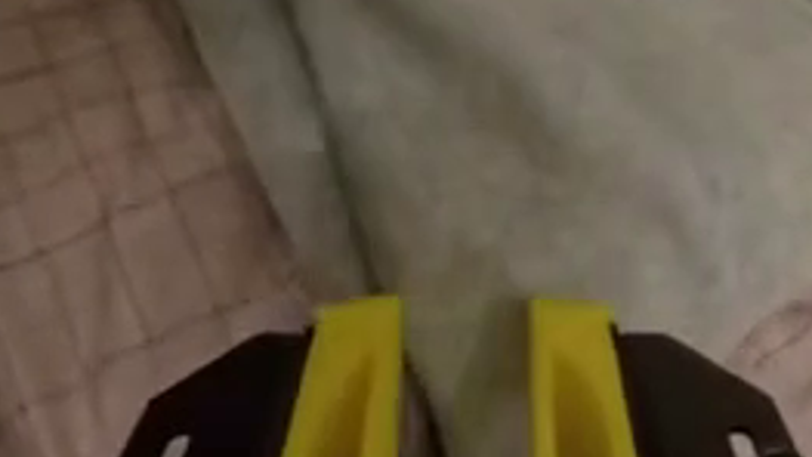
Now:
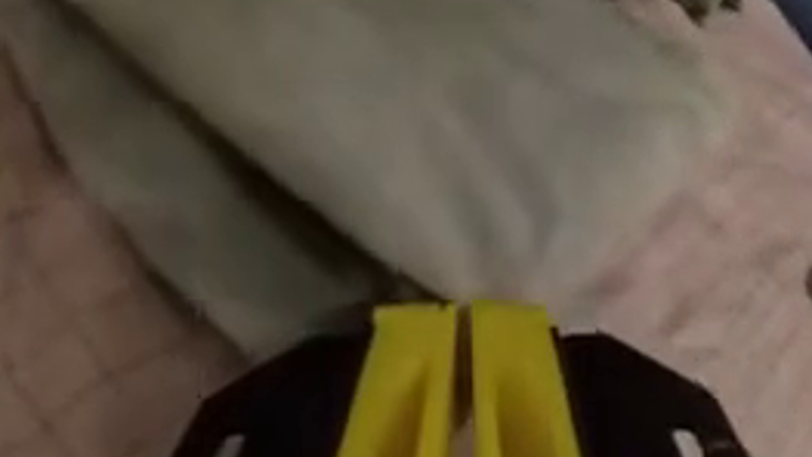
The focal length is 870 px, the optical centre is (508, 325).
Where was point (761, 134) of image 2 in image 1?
out of view
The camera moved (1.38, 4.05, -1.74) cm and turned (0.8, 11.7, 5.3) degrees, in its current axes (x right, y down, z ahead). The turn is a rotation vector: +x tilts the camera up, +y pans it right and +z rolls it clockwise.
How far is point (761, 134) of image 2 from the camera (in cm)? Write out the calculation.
In image 1: out of view, so can't triangulate
Depth by eye ≈ 63.8 cm
